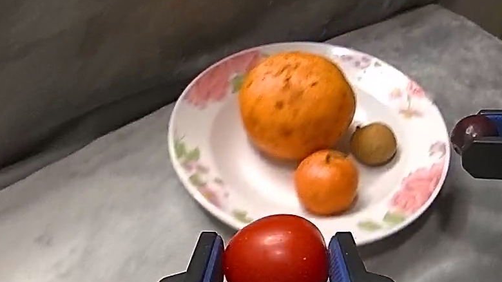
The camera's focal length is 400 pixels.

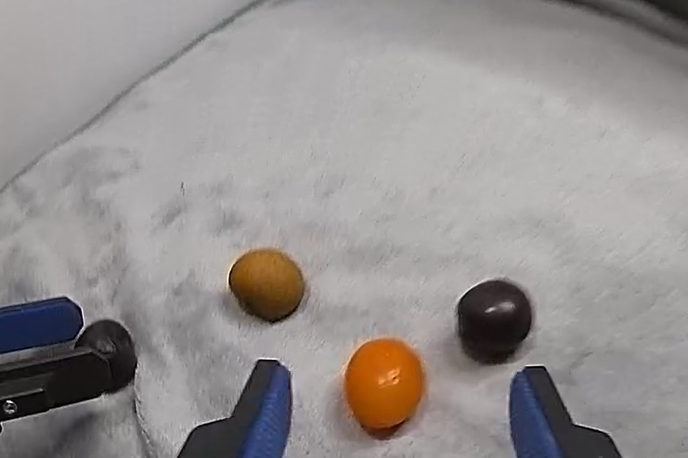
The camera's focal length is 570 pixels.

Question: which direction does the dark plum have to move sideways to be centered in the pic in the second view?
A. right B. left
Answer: A.

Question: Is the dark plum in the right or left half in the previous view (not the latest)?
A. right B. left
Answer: A.

